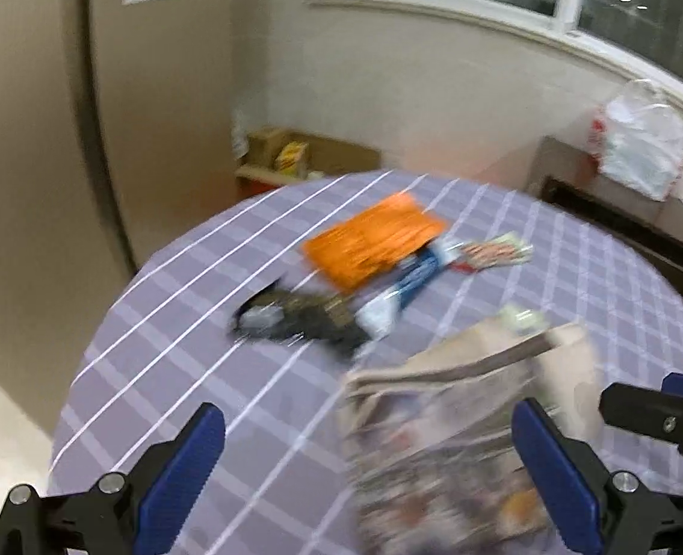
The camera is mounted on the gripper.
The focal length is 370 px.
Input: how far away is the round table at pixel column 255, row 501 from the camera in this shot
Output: Estimated at 0.145 metres.
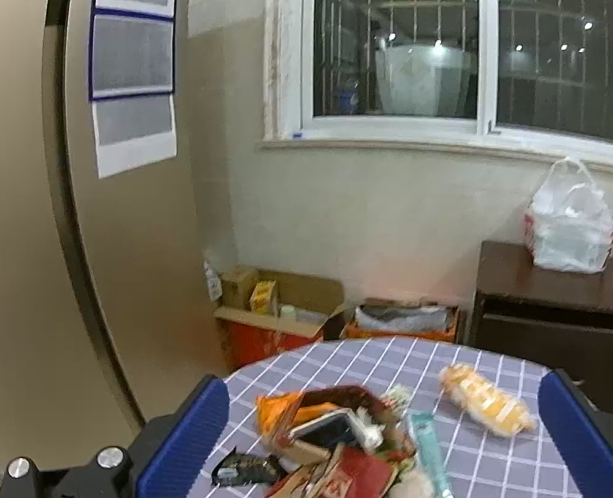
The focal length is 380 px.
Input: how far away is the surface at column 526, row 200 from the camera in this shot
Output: Estimated at 1.054 metres.
